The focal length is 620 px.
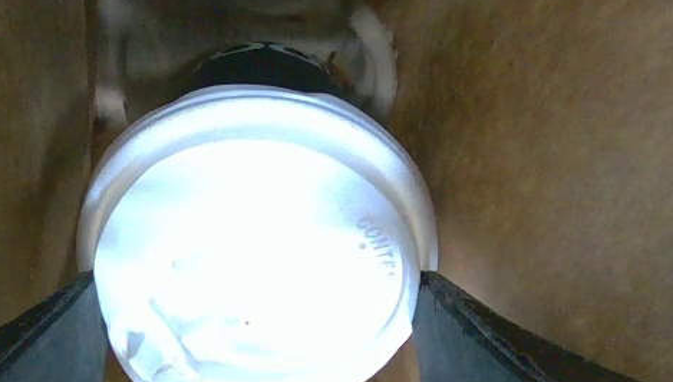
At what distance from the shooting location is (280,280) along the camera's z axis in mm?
141

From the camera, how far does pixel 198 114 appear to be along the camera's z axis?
12.6 centimetres

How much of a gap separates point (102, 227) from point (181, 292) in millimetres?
23

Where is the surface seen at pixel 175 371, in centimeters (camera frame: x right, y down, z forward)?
(-3.9, 4.4, 14.6)

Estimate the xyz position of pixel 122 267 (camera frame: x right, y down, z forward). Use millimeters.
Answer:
(-48, 17, 133)

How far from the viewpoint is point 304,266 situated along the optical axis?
0.459ft

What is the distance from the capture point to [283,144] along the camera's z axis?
0.416 ft

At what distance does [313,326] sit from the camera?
0.147 metres

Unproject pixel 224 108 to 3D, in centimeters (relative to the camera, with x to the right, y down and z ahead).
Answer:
(-2.3, -1.7, 12.6)

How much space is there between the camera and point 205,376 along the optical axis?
0.485 ft

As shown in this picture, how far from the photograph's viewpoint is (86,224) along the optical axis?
0.131 metres

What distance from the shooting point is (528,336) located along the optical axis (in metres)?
0.104

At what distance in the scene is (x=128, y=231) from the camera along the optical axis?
0.427 feet

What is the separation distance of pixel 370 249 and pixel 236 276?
3.1 cm

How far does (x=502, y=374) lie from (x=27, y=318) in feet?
0.261
